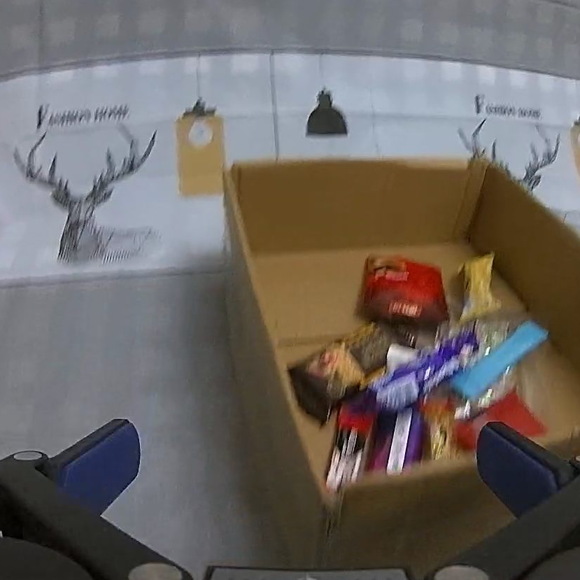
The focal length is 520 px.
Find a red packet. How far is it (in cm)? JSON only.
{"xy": [404, 292], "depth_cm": 47.6}
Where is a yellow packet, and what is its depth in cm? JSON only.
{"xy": [478, 281], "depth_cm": 46.3}
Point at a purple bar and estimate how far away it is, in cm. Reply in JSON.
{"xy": [425, 372], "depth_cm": 36.3}
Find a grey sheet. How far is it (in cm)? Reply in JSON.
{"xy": [47, 358], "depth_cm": 42.5}
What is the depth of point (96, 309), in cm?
48.3
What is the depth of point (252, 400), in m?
0.353
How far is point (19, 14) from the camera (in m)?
0.542
